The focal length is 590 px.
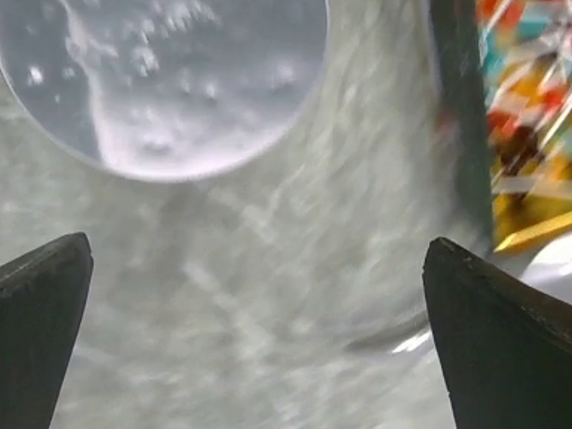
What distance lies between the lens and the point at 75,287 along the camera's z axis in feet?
0.46

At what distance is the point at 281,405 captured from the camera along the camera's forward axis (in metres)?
0.40

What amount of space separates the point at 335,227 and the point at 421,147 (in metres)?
0.06

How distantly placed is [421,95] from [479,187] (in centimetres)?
5.6

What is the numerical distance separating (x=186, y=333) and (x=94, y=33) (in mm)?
235

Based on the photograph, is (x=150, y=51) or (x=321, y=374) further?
(x=321, y=374)

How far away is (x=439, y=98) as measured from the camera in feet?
0.96

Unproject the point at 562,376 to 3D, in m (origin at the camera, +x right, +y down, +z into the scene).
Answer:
(0.036, 0.021, 0.079)

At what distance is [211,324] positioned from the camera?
1.129 feet

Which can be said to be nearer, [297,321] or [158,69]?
[158,69]

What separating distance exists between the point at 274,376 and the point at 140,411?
0.09m

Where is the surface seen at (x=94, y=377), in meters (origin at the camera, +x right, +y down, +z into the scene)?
(-0.112, 0.095, 0.344)

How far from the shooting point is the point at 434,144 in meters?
0.32

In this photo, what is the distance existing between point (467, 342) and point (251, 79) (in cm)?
8.3

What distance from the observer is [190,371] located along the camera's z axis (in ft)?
1.18

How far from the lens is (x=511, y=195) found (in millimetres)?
325

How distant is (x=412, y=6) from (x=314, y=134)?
0.08m

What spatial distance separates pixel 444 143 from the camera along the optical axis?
1.036 ft

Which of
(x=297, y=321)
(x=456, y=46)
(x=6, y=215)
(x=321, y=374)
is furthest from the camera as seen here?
(x=321, y=374)

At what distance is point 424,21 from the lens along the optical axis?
0.891ft

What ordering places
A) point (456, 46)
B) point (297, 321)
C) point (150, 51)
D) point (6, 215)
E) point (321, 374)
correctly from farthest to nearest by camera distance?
point (321, 374), point (297, 321), point (6, 215), point (456, 46), point (150, 51)

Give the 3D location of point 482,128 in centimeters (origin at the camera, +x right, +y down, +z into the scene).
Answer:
(8.5, -3.8, 25.3)

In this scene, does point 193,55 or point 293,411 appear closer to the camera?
point 193,55
